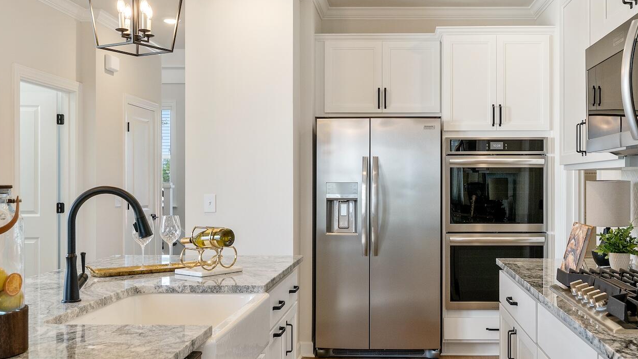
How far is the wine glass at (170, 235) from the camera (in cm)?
302.8
